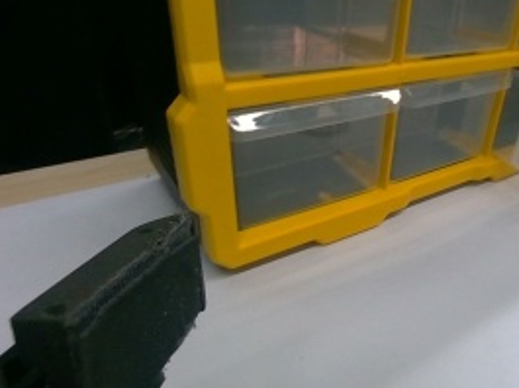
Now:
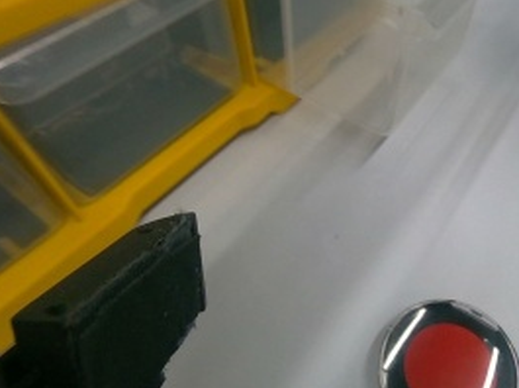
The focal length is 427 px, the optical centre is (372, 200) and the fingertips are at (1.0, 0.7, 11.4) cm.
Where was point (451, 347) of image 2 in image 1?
out of view
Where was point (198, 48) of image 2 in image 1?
[454, 129]
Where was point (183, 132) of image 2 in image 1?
[440, 167]
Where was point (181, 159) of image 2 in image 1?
[437, 181]
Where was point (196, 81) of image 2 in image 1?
[447, 147]
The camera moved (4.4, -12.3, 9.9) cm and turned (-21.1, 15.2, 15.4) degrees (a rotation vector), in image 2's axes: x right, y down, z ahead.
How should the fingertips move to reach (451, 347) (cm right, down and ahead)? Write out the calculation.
In image 1: out of view, so can't triangulate
Estimated depth ≈ 19.1 cm
Right of the camera = (x − centre x) × depth / focal length = (451 − 372) × 19.1 / 427 = 3.5 cm
Down from the camera = (y − centre y) × depth / focal length = (347 − 200) × 19.1 / 427 = 6.6 cm
Offset = (right, down, depth) − fingertips = (3.5, 6.6, 19.1) − (1.0, 0.7, 11.4) = (2.5, 5.9, 7.7) cm
Is that point where the fingertips would close? no
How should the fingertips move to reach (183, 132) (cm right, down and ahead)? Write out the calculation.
In image 1: (440, 167)
Lens distortion: small
Corrected for the turn = (440, 167) rotated by (21.1, -15.2, -15.4) degrees = (292, -6)
Parallax in y = -6 − 132 = -138 px
Pixels from centre = -6 − 200 = -206 px
Depth = (focal length × move down − pixels from centre × move ahead) / parallax = (427 × (-12.3) − (-206) × 9.9) / (-138) = (-5252.1 − (-2039.4)) / (-138) = -3212.7 / (-138) = 23.3 cm
Right of the camera = (x − centre x) × depth / focal length = (183 − 372) × 23.3 / 427 = -10.3 cm
Down from the camera = (y − centre y) × depth / focal length = (132 − 200) × 23.3 / 427 = -3.7 cm
Offset = (right, down, depth) − fingertips = (-10.3, -3.7, 23.3) − (1.0, 0.7, 11.4) = (-11.3, -4.4, 11.9) cm
Is that point where the fingertips would close? no
